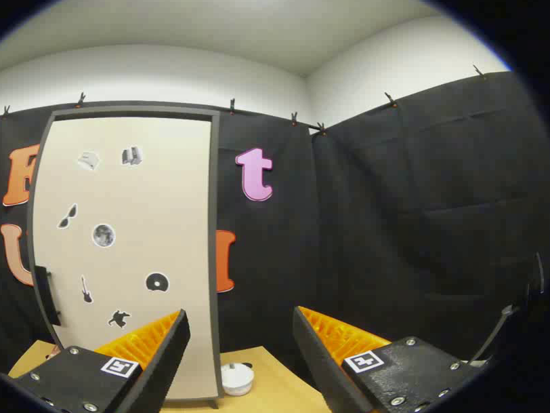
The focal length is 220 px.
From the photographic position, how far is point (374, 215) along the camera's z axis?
36.32 inches

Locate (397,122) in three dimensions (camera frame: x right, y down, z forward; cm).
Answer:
(61.4, -45.2, 84.4)

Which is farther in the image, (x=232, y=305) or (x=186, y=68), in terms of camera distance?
(x=186, y=68)

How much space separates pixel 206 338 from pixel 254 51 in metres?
2.385

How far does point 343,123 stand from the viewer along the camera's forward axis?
3.751 feet

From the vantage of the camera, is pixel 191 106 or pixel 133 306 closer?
pixel 133 306

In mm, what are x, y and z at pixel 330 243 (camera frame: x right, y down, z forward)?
(297, 218, 1100)

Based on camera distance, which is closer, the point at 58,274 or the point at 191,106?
the point at 58,274

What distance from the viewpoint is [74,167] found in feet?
0.888

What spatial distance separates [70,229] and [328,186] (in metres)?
1.131

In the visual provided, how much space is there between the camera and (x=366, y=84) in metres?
1.357

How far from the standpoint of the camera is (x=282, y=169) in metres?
1.115

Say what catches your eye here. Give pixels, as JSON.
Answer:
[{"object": "black handle", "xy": [47, 296]}]

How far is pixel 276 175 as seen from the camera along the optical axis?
1.087 metres

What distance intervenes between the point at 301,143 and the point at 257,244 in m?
0.706

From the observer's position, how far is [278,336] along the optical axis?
948 mm

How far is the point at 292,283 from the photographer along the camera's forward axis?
1.026 metres

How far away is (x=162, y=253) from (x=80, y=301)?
0.705 ft
